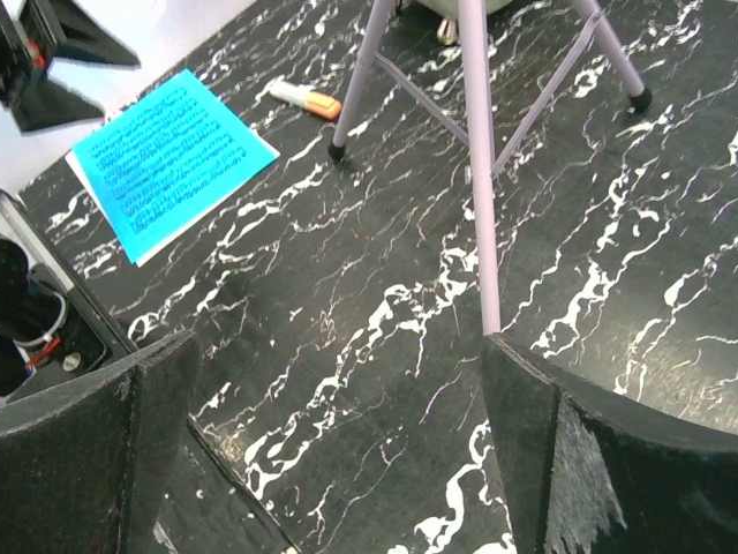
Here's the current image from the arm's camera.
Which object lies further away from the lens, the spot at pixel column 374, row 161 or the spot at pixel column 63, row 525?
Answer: The spot at pixel column 374, row 161
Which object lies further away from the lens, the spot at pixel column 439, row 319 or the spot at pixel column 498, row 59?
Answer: The spot at pixel column 498, row 59
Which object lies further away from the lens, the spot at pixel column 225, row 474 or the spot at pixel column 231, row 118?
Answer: The spot at pixel column 231, row 118
